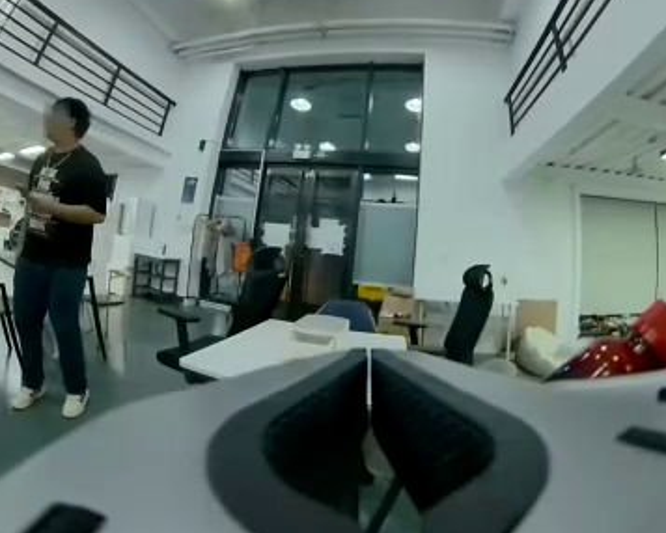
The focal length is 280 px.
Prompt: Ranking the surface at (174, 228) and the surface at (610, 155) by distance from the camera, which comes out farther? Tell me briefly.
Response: The surface at (174, 228) is further away.

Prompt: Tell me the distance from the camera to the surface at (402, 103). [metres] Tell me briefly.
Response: Somewhere near 4.04 metres.

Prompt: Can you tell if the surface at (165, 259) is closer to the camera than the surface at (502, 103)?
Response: no

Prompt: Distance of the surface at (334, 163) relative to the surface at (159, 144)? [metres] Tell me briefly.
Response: approx 3.16 metres

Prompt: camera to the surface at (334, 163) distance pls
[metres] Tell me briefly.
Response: Somewhere near 4.19 metres.

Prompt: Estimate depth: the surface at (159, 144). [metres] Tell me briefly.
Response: It's 4.35 metres away.

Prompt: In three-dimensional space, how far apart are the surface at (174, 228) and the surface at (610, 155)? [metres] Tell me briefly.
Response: My estimate is 6.70 metres.

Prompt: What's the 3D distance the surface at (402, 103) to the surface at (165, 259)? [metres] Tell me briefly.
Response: ~4.71 metres

